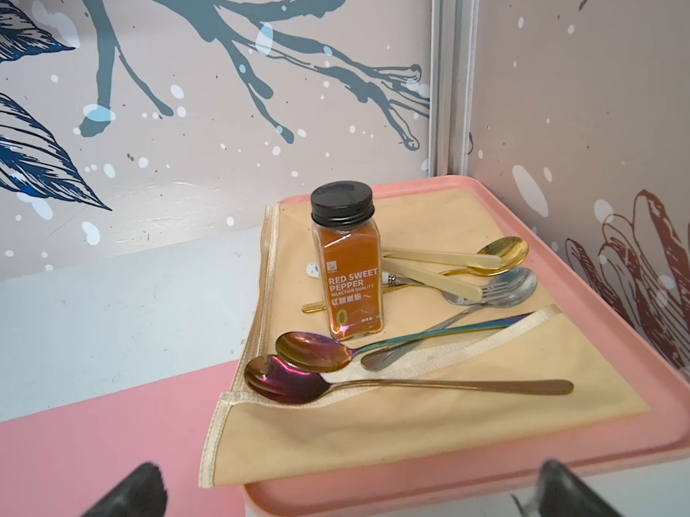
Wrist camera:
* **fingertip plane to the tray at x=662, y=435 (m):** 0.09
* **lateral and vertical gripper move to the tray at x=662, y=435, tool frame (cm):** right: 17, then down: 9
